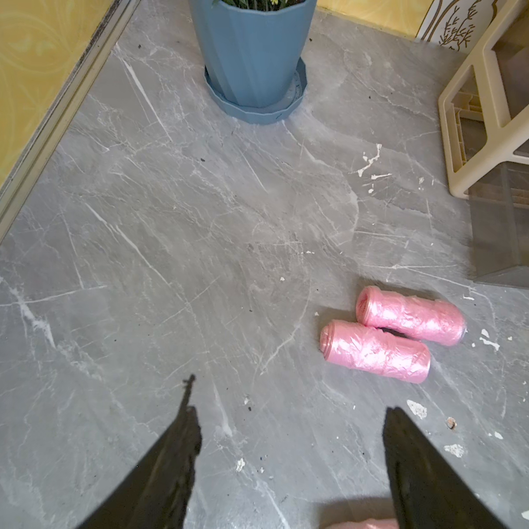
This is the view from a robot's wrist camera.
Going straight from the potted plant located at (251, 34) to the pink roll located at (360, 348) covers twenty-nine centimetres.
